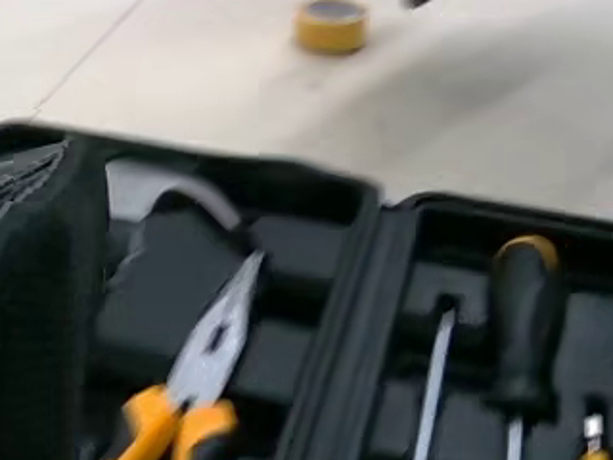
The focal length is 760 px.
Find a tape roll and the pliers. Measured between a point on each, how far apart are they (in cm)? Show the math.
Tape roll: at (330, 25), depth ≈ 46.1 cm
Pliers: at (181, 413), depth ≈ 23.4 cm
Offset in the image plane ≈ 18.8 cm
Depth offset = 46.1 − 23.4 = 22.7 cm
Total distance = √(offset in the image plane² + depth offset²) = √(18.8² + 22.7²) = 29.5 cm
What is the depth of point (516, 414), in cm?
24.1
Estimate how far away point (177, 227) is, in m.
0.31
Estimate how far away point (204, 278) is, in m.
0.28
